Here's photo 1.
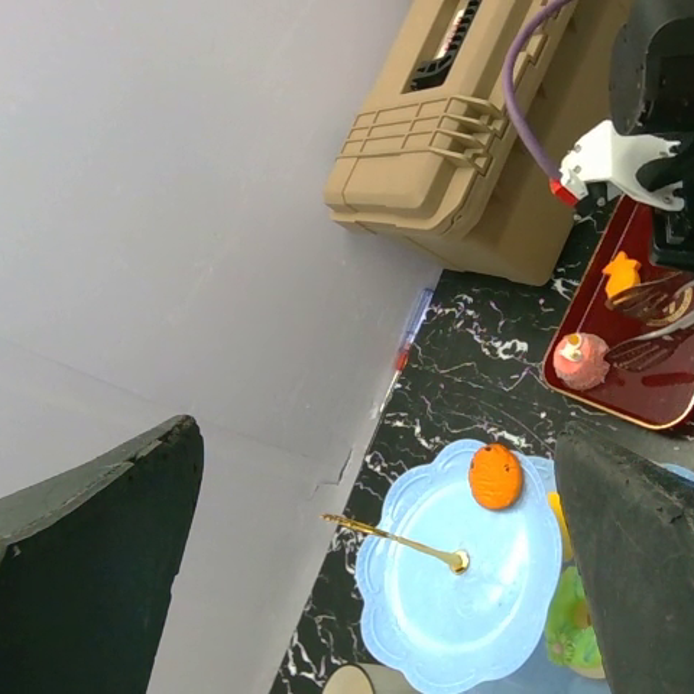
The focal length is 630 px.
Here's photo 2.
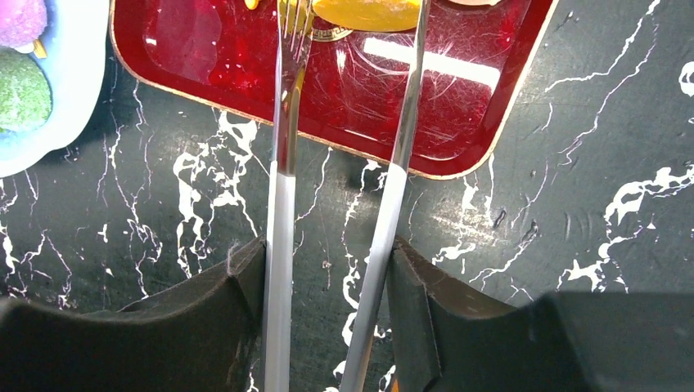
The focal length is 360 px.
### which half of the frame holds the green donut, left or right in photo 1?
right

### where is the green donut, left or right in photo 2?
left

